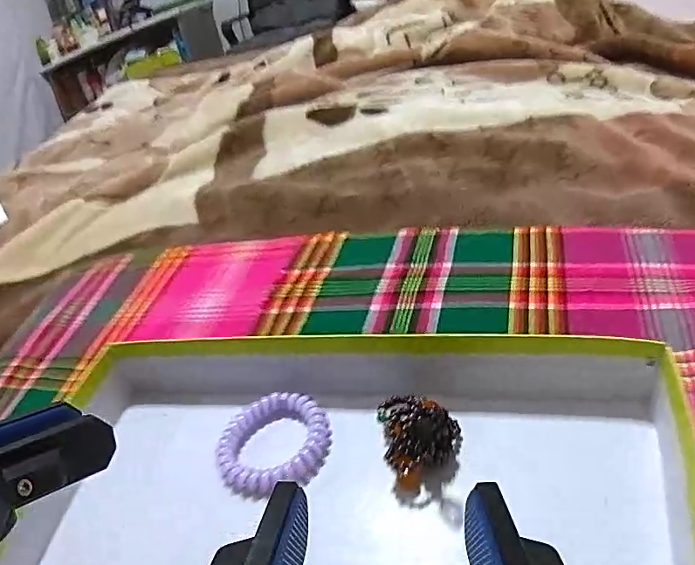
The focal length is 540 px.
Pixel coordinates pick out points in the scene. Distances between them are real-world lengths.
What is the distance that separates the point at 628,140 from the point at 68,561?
0.637 m

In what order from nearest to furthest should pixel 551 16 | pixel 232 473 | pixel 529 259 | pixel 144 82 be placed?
pixel 232 473 < pixel 529 259 < pixel 551 16 < pixel 144 82

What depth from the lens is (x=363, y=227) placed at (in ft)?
1.675

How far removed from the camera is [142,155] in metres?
0.823

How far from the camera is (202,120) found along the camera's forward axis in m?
0.887

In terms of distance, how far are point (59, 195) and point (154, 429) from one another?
673 millimetres

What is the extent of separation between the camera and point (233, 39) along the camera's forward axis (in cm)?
212.1

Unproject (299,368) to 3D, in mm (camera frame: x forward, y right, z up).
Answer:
(247, -22, -40)

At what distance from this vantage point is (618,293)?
0.266 meters

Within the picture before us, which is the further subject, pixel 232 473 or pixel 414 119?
pixel 414 119

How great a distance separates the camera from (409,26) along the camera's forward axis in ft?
3.718

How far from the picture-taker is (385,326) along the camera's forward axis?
28.6 centimetres

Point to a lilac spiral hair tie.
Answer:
[275, 444]

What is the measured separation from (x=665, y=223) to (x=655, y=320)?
208mm

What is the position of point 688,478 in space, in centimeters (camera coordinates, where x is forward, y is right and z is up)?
(14.7, 11.6, -6.3)

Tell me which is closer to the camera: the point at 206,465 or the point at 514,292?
the point at 206,465

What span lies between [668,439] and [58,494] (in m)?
0.280

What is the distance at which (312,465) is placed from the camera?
21.5cm
